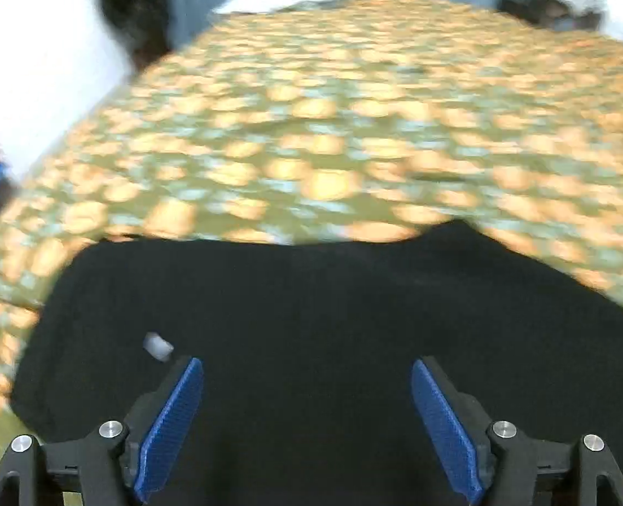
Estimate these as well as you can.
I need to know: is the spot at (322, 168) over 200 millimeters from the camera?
yes
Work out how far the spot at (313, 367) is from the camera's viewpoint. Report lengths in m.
around 0.191 meters
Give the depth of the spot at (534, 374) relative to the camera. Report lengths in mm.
around 179 millimeters
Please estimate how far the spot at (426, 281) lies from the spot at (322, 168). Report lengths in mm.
around 174 millimeters
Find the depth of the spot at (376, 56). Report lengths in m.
around 0.591 meters
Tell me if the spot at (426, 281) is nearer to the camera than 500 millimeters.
yes
